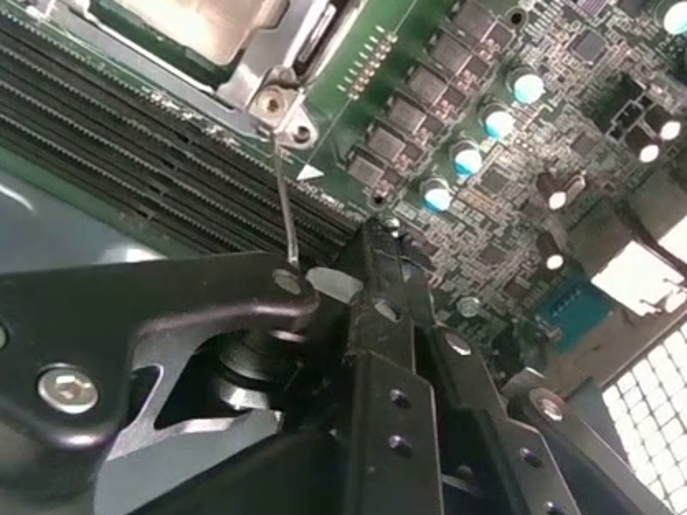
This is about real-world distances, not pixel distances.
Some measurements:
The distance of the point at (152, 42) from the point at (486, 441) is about 14.8 cm.
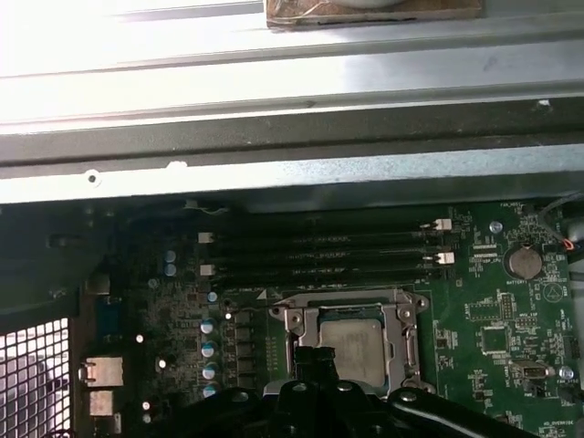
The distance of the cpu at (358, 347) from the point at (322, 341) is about 2.2 cm.
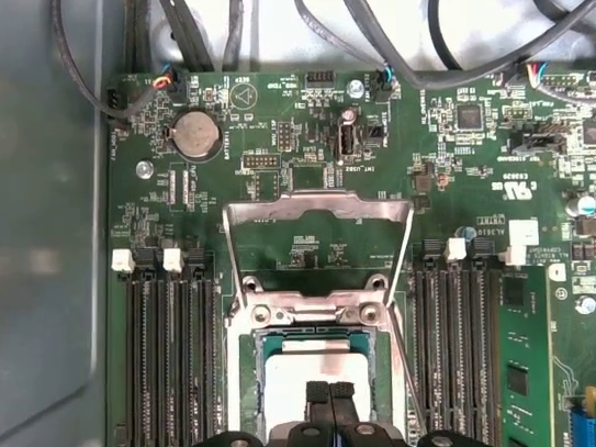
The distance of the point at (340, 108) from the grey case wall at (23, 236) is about 13.4 cm.
